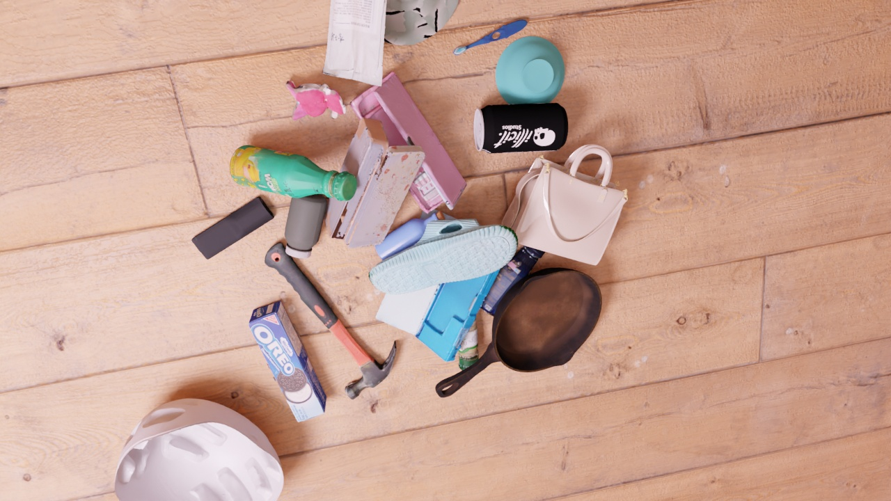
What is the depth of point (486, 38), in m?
1.042
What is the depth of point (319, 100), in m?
1.004
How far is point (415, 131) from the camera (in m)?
0.998
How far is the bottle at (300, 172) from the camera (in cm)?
100.2
